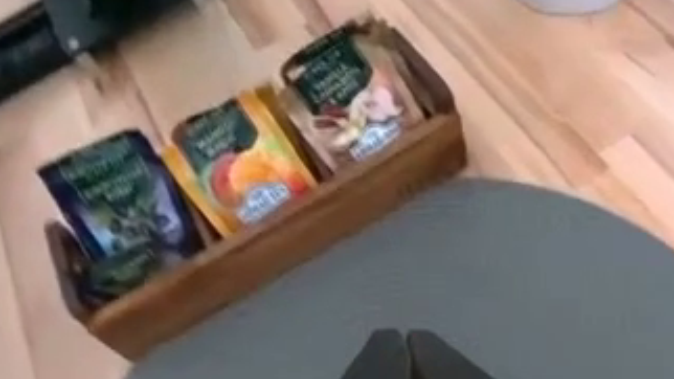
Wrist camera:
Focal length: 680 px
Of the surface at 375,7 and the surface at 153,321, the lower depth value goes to the surface at 153,321.
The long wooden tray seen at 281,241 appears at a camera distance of 40 cm.
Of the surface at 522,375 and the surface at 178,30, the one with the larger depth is the surface at 178,30.
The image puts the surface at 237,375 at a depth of 39 cm.
